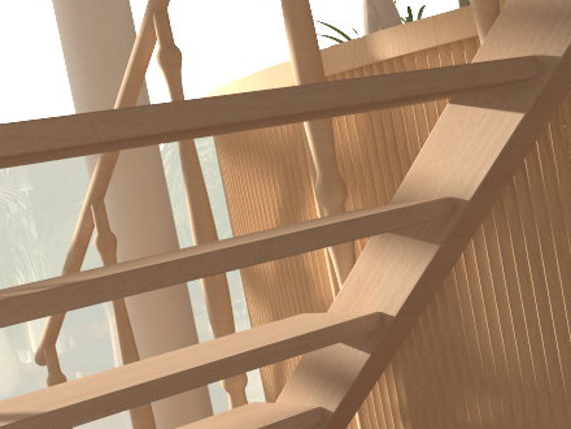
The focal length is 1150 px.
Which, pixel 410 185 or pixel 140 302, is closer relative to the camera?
pixel 410 185

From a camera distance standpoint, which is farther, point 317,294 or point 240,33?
point 240,33

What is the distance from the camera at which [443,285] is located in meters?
1.99

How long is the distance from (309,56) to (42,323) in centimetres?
314

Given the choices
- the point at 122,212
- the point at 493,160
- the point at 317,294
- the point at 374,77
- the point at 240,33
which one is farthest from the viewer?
the point at 240,33

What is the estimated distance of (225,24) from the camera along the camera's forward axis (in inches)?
215

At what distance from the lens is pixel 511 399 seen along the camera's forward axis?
1925 mm

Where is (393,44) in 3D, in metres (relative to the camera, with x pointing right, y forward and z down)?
(0.18, 1.96, -0.29)

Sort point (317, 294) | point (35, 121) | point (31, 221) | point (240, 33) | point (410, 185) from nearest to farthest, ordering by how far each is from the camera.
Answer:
point (35, 121), point (410, 185), point (317, 294), point (31, 221), point (240, 33)

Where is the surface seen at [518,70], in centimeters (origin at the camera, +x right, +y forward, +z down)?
(30, 149, -19)

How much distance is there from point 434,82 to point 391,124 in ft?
2.03

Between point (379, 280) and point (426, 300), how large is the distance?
8cm

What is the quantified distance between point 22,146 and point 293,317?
38.5 inches

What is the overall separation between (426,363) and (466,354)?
0.10 meters

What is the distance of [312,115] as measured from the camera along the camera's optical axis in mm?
1385

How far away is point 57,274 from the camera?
4864 millimetres

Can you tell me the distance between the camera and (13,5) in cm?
486

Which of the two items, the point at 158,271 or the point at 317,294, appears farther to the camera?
the point at 317,294

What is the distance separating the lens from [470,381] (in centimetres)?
198

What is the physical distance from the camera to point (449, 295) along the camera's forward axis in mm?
1975

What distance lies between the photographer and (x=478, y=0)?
1.60m

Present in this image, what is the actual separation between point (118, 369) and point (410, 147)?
62cm

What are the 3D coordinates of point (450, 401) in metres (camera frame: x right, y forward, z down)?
(0.29, 2.02, 0.33)
